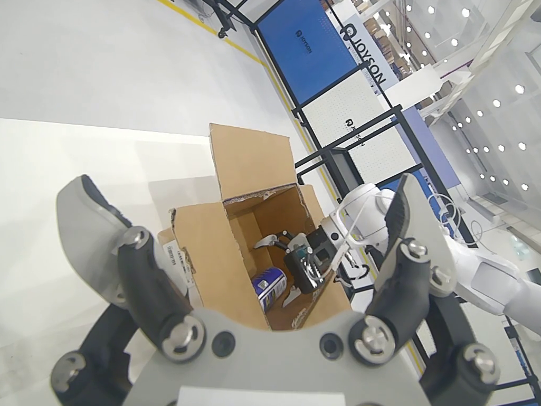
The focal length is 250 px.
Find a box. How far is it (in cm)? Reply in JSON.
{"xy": [228, 248], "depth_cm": 33.9}
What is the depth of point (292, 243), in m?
0.486
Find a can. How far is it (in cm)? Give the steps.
Pixel: (271, 283)
Edge pixels: (263, 271), (276, 297)
Apparent size = √((276 − 263)² + (297 − 271)²) = 29 px
Real size ≈ 6.0 cm
Distance = focal length × real size / apparent size = 250 × 6.0 / 29 = 51.7 cm
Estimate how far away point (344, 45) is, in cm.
320.8
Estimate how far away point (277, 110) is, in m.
3.139
